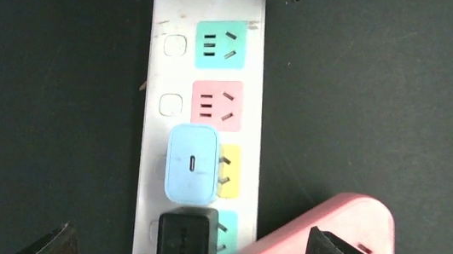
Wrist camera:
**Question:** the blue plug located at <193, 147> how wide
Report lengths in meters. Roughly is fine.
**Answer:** Looks like 0.03 m.

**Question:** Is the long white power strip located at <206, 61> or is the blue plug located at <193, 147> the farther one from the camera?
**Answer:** The more distant is the long white power strip.

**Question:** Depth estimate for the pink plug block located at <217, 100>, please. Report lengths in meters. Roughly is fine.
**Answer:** Maybe 0.22 m.

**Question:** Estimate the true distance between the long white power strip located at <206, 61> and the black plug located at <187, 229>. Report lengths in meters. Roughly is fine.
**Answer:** Roughly 0.11 m.

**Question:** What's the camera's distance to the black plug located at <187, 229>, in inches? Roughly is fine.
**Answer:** 7 in or so.

